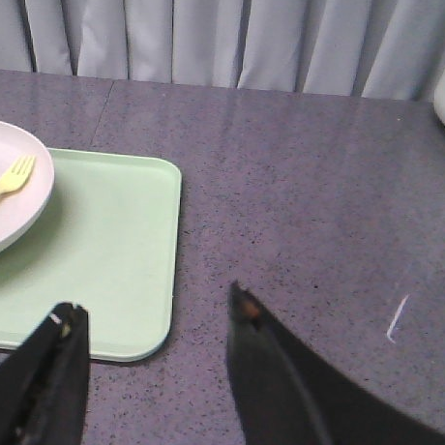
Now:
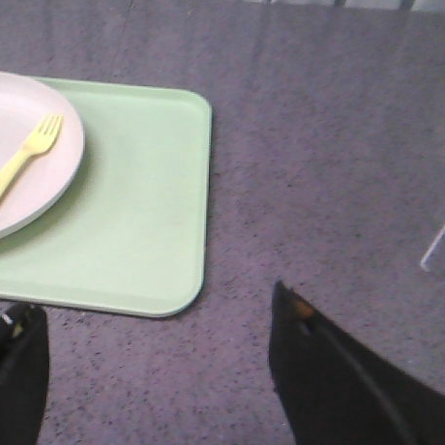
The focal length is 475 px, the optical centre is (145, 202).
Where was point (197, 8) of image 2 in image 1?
[171, 91]
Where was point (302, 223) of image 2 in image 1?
[265, 276]
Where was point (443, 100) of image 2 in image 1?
[391, 171]
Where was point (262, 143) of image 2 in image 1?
[228, 205]
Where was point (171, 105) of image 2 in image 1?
[145, 171]
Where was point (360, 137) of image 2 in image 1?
[317, 201]
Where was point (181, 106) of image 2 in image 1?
[153, 172]
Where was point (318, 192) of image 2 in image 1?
[280, 248]
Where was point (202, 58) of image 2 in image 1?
[174, 132]
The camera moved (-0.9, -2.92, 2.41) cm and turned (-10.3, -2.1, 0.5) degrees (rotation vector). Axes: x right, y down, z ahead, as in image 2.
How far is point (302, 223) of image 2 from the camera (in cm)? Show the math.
In image 1: (265, 276)
Lens distortion: small
Corrected for the turn = (265, 276) rotated by (10.3, 2.1, -0.5) degrees = (283, 189)
Disparity in y = 189 − 223 = -34 px
Pixels from centre = 189 − 202 = -13 px
Depth = (focal length × move down − pixels from centre × move ahead) / disparity = (475 × (-2.92) − (-13) × 2.41) / (-34) = (-1387 − (-31.33)) / (-34) = -1355.67 / (-34) = 39.9 cm
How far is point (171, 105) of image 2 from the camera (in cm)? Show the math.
In image 1: (145, 171)
Lens distortion: small
Corrected for the turn = (145, 171) rotated by (10.3, 2.1, -0.5) degrees = (162, 83)
Disparity in y = 83 − 105 = -22 px
Pixels from centre = 83 − 202 = -119 px
Depth = (focal length × move down − pixels from centre × move ahead) / disparity = (475 × (-2.92) − (-119) × 2.41) / (-22) = (-1387 − (-286.79)) / (-22) = -1100.21 / (-22) = 50.0 cm
